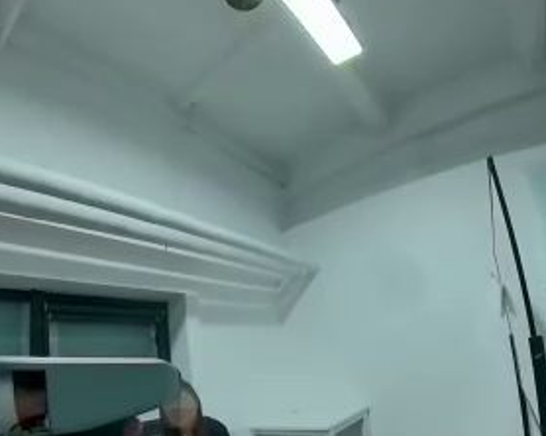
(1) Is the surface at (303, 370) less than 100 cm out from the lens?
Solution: nope
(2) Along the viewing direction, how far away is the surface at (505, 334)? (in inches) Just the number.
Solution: 59.0
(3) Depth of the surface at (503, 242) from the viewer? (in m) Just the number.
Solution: 1.745
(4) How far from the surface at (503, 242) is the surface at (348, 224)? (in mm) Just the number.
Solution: 1394
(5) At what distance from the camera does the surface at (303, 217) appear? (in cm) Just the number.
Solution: 324.2
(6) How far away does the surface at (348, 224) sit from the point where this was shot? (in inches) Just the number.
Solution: 109.2
